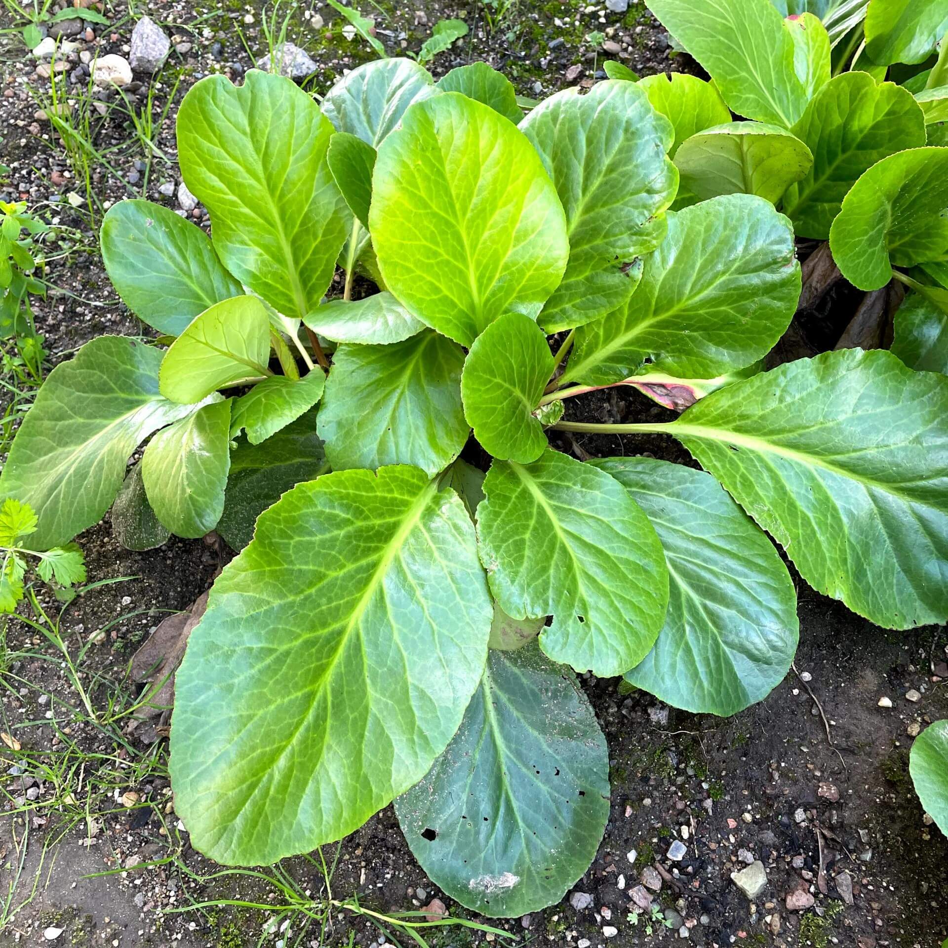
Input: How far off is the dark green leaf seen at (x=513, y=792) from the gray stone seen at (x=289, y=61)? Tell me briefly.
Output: I'd say 498 mm.
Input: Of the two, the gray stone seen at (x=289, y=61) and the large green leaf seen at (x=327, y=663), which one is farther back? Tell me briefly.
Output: The gray stone.
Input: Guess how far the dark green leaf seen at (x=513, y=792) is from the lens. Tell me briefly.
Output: Roughly 622 mm from the viewpoint.
